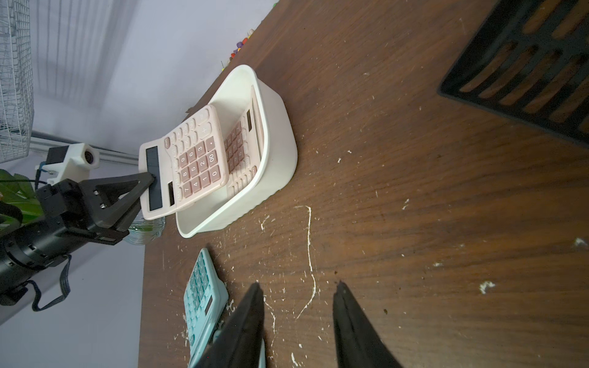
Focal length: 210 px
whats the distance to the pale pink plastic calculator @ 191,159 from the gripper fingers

Roughly 9.4 in.

